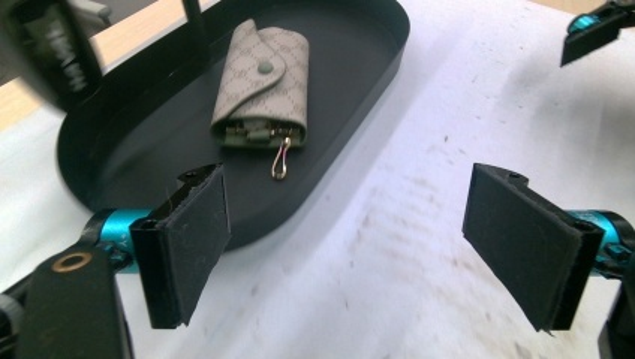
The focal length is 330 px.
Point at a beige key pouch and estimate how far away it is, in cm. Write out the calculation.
Pixel: (262, 84)
Edge pixels: (220, 82), (307, 85)
Size in pixels = sqrt((307 - 220)^2 + (85 - 82)^2) = 87 px
True size ≈ 5.9 cm
Distance = focal length * true size / size in pixels = 330 * 5.9 / 87 = 22.4 cm
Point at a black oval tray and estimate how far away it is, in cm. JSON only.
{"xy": [135, 141], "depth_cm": 21.8}
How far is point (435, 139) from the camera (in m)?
0.238
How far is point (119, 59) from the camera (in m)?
0.291
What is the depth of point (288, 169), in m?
0.214
